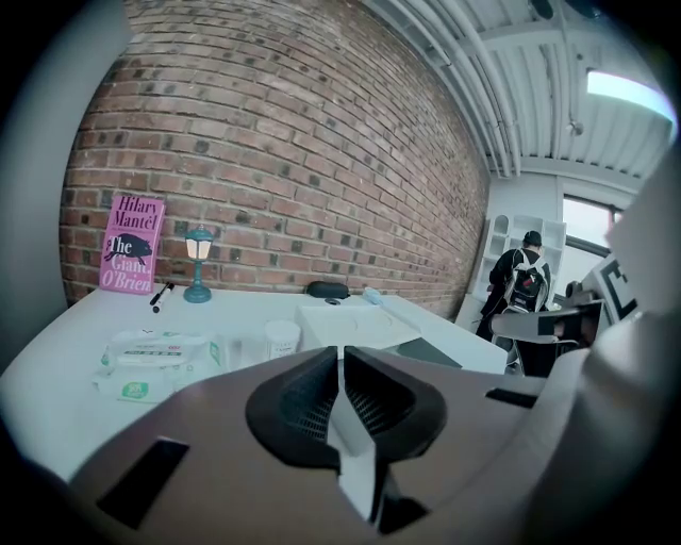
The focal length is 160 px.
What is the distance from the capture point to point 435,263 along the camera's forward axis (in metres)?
1.144

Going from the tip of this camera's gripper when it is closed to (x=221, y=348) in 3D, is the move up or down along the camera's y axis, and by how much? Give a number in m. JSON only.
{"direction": "down", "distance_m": 0.063}

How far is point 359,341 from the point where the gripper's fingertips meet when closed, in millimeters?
152

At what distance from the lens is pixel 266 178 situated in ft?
1.379

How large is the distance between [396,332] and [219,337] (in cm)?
31.7

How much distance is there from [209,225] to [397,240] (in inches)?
31.53

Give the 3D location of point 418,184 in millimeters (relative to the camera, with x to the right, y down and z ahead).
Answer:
(447, -482, 796)

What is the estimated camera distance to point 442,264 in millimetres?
1222

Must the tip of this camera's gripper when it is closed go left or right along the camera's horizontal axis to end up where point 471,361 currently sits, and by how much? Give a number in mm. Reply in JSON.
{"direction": "right", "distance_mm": 365}

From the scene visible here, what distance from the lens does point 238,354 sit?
0.230 metres

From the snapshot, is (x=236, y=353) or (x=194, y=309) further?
(x=194, y=309)

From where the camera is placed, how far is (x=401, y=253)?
2.830 ft

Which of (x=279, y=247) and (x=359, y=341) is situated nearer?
(x=359, y=341)

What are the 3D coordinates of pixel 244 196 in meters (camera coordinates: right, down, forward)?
(-0.276, -0.213, 0.403)

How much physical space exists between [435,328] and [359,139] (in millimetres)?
792

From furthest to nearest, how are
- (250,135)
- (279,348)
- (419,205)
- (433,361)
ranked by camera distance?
(419,205)
(250,135)
(433,361)
(279,348)

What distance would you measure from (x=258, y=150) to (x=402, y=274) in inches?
35.45

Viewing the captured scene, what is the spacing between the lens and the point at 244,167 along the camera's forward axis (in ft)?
1.239

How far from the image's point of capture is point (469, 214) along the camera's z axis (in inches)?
54.37

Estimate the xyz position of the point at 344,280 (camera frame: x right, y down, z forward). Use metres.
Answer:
(0.019, 0.046, 0.688)

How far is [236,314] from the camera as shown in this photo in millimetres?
342

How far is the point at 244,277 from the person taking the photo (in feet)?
1.530

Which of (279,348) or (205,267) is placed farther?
(205,267)

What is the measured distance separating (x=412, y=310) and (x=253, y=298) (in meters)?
0.649

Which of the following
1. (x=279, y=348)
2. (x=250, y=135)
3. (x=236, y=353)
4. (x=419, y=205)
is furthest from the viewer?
(x=419, y=205)

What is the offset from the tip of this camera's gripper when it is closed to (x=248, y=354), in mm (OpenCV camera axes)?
(-166, 94, 128)

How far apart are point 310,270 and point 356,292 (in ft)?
0.886
